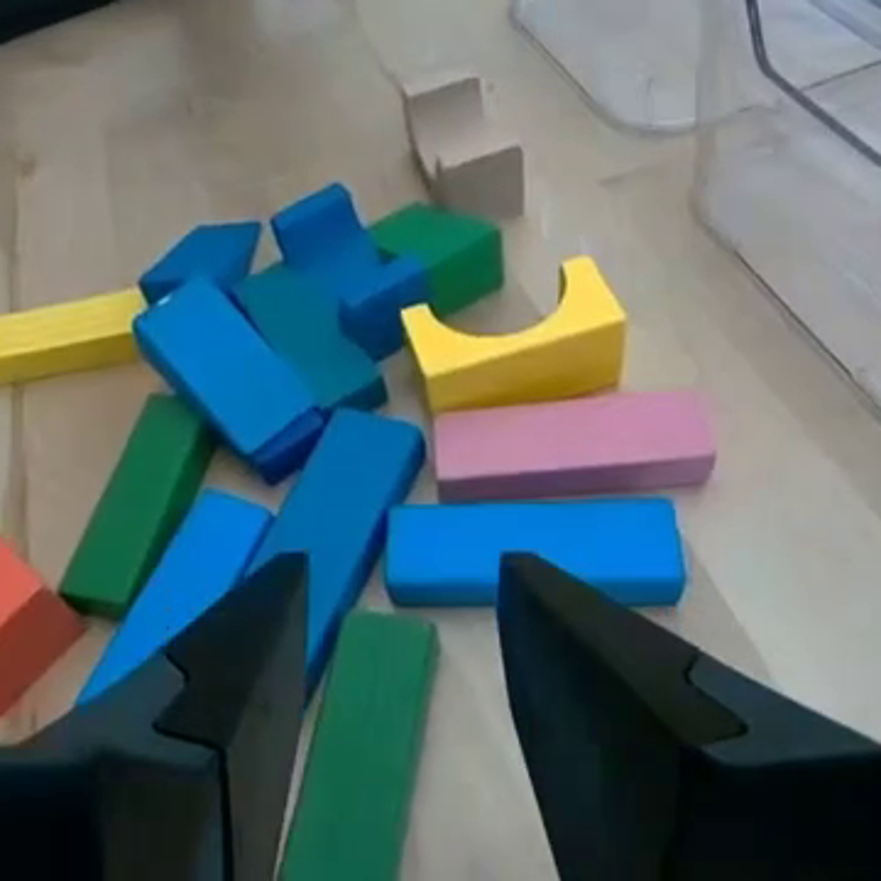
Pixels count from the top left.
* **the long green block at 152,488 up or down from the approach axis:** Down
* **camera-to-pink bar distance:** 22 centimeters
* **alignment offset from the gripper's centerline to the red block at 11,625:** 10 centimeters left, then 7 centimeters down
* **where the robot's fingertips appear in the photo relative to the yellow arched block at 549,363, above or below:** Below
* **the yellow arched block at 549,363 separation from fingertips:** 14 centimeters
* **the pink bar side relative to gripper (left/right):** Right
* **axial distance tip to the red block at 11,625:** 9 centimeters
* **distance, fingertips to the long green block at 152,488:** 16 centimeters
